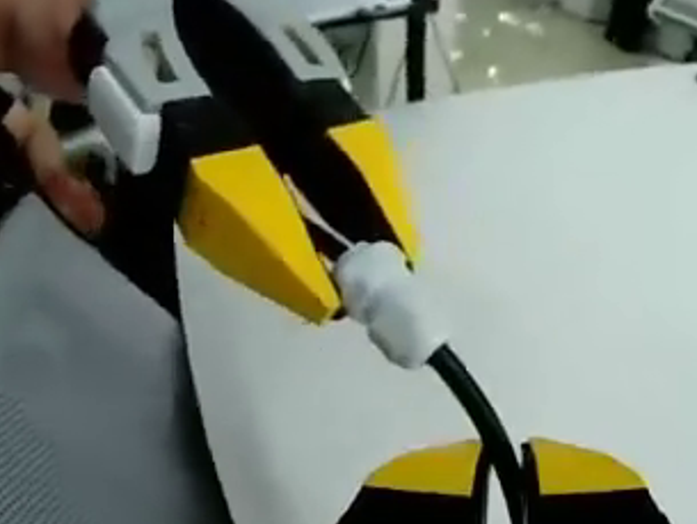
Find the distance between the spot at pixel (286,401) and the camera. Measure in inches.
13 in
I need to know: is the spot at pixel (545,172) over 10 in from the camera? (Y/N)
Y
What is the distance between the camera and the spot at pixel (435,467)? Measure in inches.
4 in
Estimate the distance from the camera to the spot at pixel (211,156). Measure in inches.
5 in
